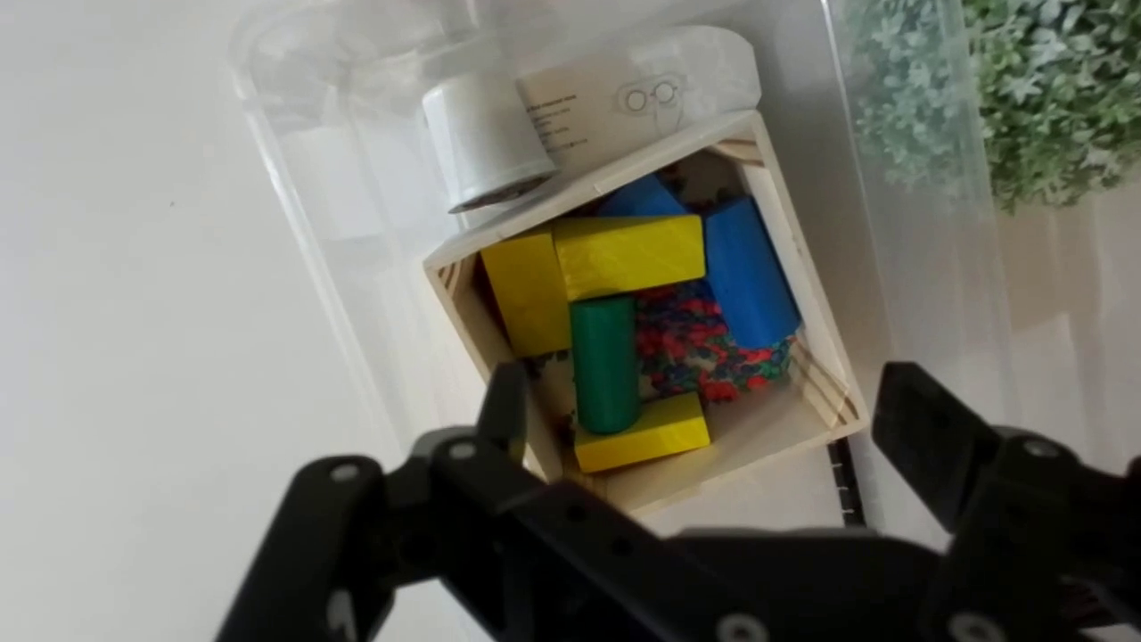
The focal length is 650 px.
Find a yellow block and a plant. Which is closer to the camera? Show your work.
Yellow block: at (655, 438), depth ~ 29.1 cm
Plant: at (1053, 98), depth ~ 19.4 cm
Comparison: 19.4 < 29.1
Closer to the camera: plant
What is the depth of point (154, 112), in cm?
28.6
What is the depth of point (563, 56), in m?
0.280
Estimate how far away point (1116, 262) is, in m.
0.320
